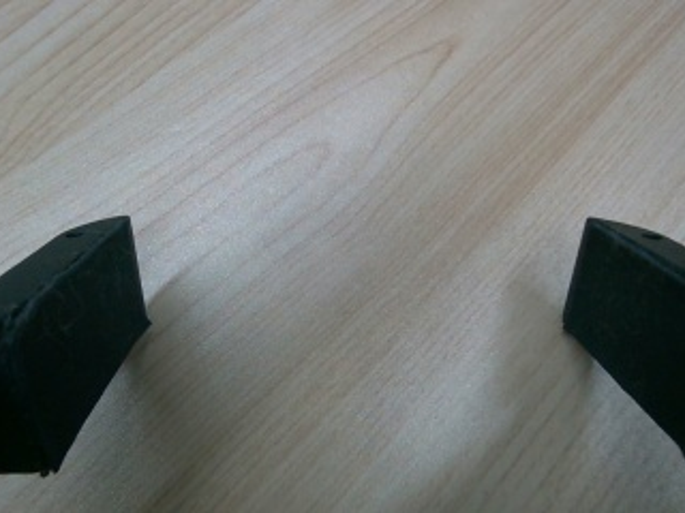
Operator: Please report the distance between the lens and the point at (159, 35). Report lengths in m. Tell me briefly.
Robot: In camera coordinates, the point at (159, 35) has a depth of 0.125 m.
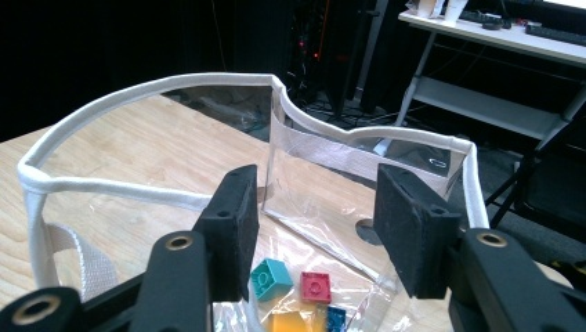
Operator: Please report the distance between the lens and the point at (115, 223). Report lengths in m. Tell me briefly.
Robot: In camera coordinates, the point at (115, 223) has a depth of 0.372 m.
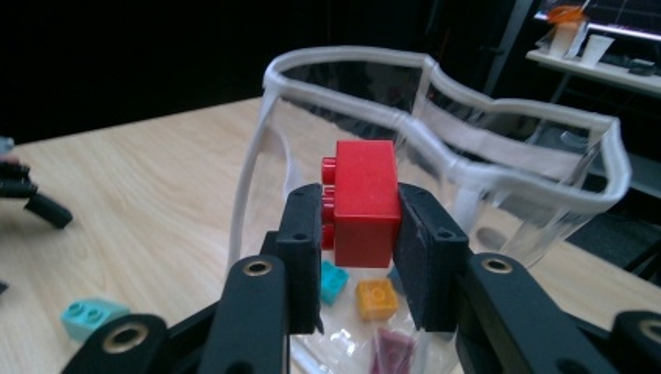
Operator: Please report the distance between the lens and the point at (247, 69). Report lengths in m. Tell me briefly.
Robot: In camera coordinates, the point at (247, 69) has a depth of 1.570 m.
